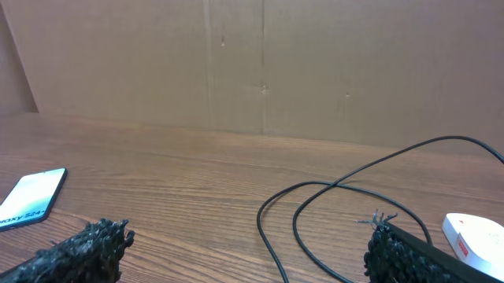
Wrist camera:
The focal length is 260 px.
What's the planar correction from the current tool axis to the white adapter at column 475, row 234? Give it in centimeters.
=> 26.7 to the right; 15.6 down
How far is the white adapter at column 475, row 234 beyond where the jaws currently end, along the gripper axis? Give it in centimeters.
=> 15.8
